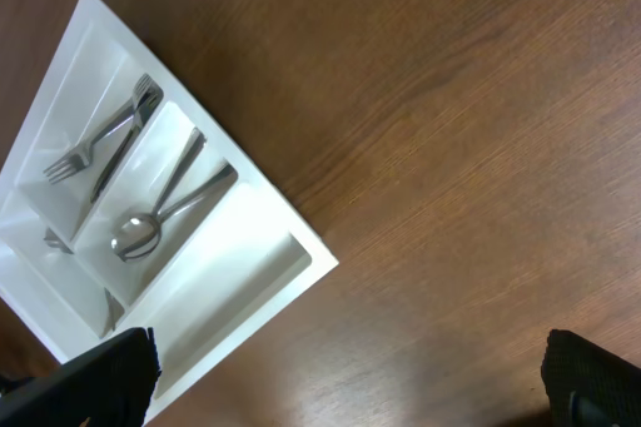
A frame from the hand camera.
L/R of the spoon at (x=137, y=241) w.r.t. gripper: left
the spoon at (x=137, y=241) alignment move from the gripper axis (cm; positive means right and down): (-24.2, 16.4)
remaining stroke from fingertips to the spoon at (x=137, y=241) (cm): 33.0
